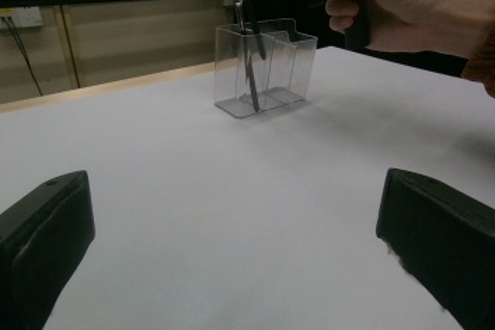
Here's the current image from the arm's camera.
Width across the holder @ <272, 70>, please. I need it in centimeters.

Something like 13.1cm.

